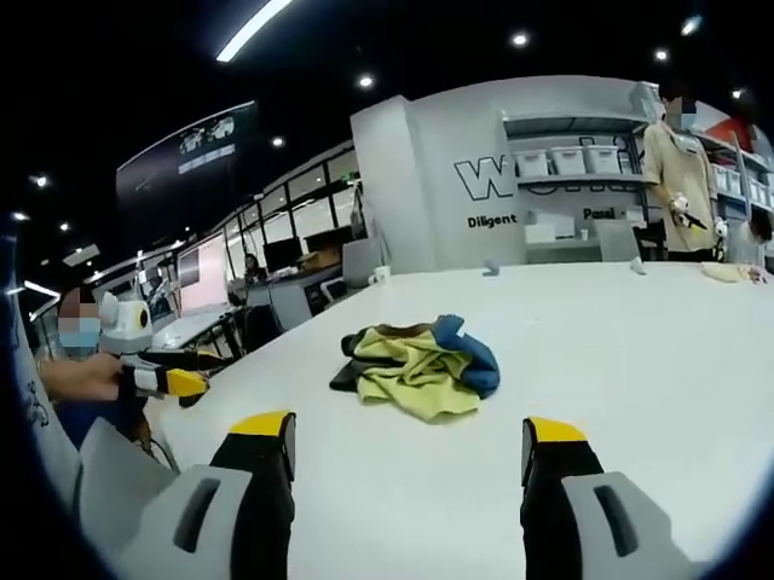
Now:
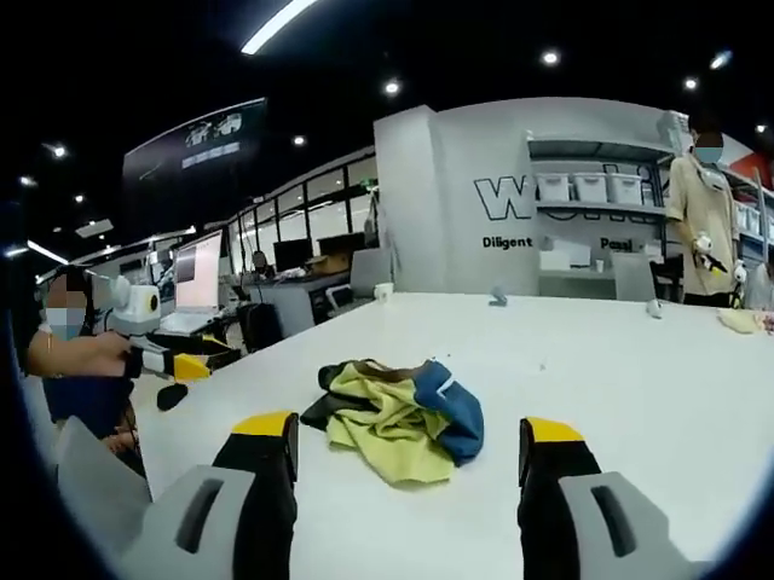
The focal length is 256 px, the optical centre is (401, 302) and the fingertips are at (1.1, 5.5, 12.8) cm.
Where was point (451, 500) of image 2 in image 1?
[479, 431]
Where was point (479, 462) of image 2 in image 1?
[500, 394]
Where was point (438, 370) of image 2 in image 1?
[452, 320]
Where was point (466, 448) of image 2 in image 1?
[488, 380]
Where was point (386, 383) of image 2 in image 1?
[407, 338]
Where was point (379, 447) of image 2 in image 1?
[409, 394]
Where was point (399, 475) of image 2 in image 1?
[434, 410]
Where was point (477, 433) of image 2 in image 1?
[495, 367]
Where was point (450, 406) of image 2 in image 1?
[468, 346]
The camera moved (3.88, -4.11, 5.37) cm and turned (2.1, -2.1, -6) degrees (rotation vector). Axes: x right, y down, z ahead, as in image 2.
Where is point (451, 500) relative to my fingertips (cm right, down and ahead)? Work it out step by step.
In image 1: (479, 431)
Lens distortion: too large to triangulate
Depth ≈ 20.7 cm
Right of the camera ≈ 5.3 cm
Down from the camera ≈ 21.0 cm
From the fingertips = (right, down, depth) − fingertips = (5.3, 21.0, 20.7) − (1.1, 5.5, 12.8) = (4.2, 15.5, 7.9) cm
Between the fingers? no
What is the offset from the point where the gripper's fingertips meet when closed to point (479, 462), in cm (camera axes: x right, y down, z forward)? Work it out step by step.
In image 1: (500, 394)
Lens distortion: too large to triangulate
Depth ≈ 25.7 cm
Right of the camera ≈ 9.5 cm
Down from the camera ≈ 19.4 cm
From the fingertips = (right, down, depth) − fingertips = (9.5, 19.4, 25.7) − (1.1, 5.5, 12.8) = (8.4, 13.9, 12.9) cm
Between the fingers? no
